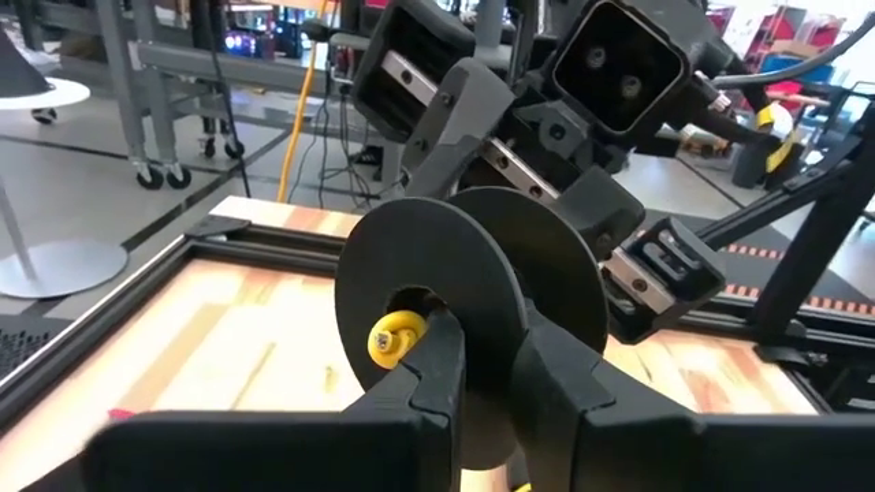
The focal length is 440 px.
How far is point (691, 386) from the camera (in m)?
0.471
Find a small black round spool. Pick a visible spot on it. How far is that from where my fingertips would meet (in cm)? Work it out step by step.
Where the fingertips would meet: at (482, 327), depth ≈ 11.0 cm
Small black round spool: at (542, 245), depth ≈ 11.9 cm
Forward = object depth − fingertip depth = 11.9 − 11.0 = 0.9 cm
Right of the fingertips ≈ 1.7 cm
Down from the fingertips ≈ -2.0 cm
Straight-line distance = √(forward² + right² + down²) = √(0.9² + 1.7² + (-2.0)²) = 2.8 cm
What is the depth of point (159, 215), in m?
1.995
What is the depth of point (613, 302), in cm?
20.5
